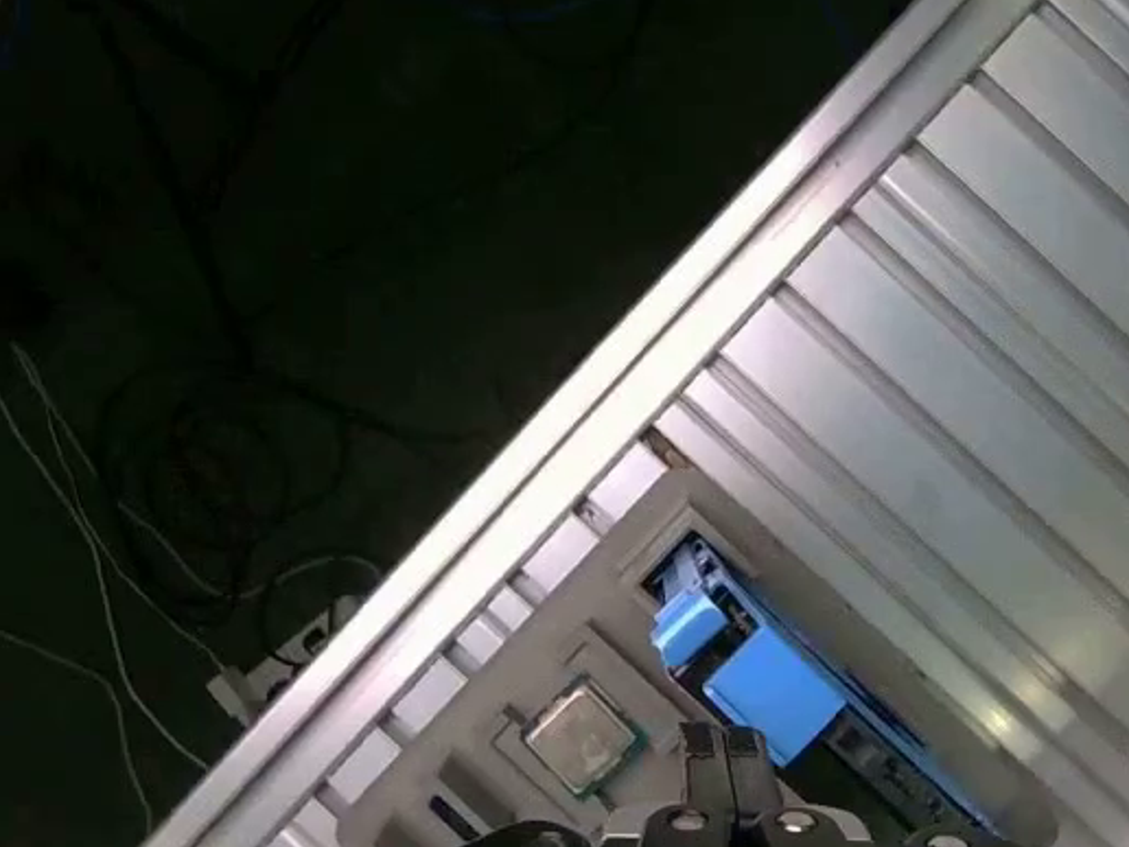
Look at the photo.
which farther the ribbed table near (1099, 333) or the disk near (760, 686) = ribbed table
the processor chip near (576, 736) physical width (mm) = 37
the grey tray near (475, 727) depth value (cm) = 34.4
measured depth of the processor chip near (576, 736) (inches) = 13.1
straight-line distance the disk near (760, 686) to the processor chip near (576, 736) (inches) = 6.3
